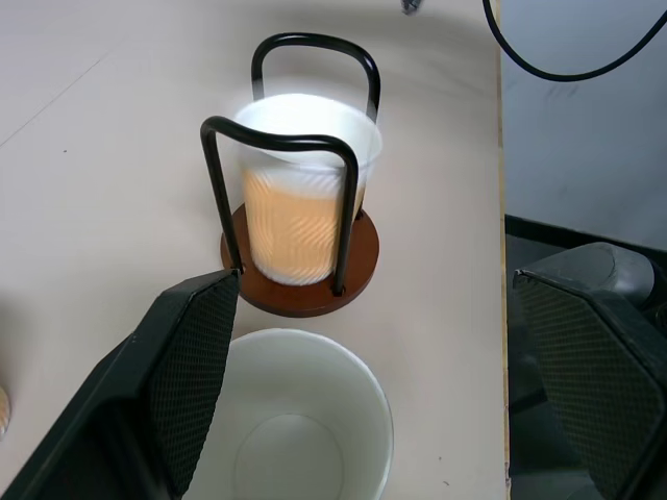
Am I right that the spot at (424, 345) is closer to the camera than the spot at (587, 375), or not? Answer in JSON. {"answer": false}
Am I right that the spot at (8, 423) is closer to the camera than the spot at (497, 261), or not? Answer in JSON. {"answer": true}
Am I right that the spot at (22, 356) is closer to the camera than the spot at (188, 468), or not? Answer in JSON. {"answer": false}
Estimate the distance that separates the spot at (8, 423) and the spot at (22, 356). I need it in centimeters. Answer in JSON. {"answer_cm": 3.7}
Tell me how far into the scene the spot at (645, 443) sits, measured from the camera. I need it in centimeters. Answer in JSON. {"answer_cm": 6.1}
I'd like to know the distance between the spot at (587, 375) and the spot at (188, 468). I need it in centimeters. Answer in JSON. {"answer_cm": 7.4}
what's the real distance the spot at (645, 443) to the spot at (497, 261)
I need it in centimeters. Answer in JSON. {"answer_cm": 23.3}
